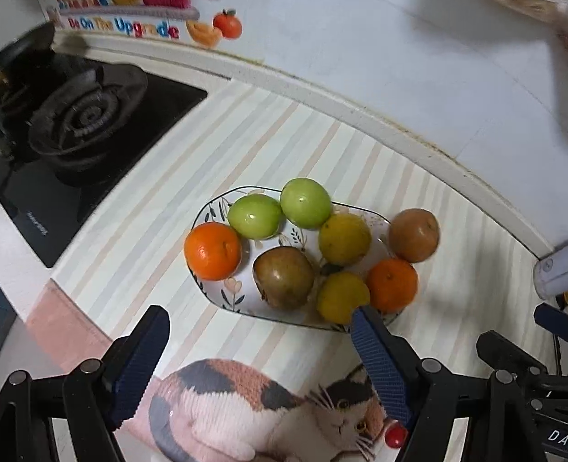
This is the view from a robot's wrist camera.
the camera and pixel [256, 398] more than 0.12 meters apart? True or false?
true

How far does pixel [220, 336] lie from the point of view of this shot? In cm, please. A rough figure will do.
30 centimeters

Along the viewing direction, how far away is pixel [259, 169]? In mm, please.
393 millimeters

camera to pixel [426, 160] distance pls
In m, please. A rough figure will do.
0.42 meters

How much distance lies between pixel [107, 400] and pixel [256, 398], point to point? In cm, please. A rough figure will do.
25 centimeters

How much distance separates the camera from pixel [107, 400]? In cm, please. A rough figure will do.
6 centimeters

